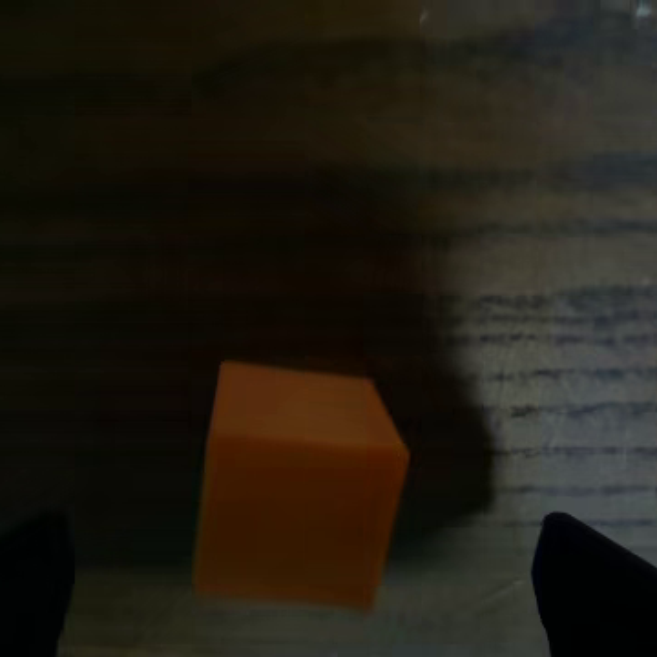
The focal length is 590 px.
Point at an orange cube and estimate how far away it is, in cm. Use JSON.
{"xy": [305, 449], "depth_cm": 7.5}
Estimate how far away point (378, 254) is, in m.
0.095
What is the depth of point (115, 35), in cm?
8.4
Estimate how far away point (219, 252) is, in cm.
9.3
